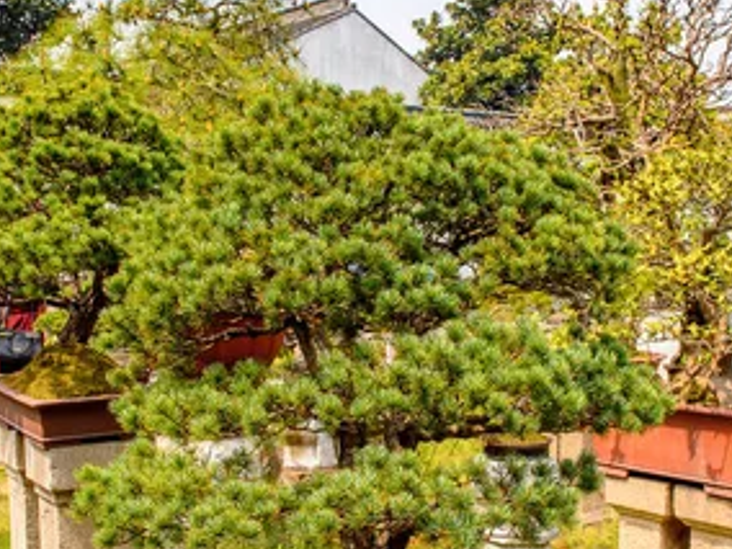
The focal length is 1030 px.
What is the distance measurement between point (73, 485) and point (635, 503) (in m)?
2.45

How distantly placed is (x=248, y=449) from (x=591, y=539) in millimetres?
4684

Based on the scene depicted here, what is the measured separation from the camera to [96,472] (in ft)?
9.21

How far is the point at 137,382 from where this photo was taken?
10.2 ft

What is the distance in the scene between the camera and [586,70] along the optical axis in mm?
7468

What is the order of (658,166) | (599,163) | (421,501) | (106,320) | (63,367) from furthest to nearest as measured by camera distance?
(599,163) → (658,166) → (63,367) → (106,320) → (421,501)

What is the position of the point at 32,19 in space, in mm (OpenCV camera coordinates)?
(-8675, -6589, 27384)

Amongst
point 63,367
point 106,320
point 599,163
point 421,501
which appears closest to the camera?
point 421,501

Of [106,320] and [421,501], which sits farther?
[106,320]

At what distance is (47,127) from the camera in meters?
4.21

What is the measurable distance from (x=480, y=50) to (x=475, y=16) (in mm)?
2452

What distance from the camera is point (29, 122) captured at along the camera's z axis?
4.22 m

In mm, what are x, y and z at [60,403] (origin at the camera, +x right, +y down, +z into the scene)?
(-1139, 482, 3805)

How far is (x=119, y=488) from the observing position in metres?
2.67

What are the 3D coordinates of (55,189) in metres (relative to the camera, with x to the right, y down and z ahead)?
(-1.24, -0.34, 4.16)

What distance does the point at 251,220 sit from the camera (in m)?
2.60

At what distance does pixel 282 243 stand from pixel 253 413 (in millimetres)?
425

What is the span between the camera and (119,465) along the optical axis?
2.76m

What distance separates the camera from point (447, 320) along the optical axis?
8.63 feet

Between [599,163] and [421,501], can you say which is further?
[599,163]

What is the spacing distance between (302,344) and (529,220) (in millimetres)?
689

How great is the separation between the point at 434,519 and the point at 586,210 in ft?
3.18

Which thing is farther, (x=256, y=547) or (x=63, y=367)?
(x=63, y=367)
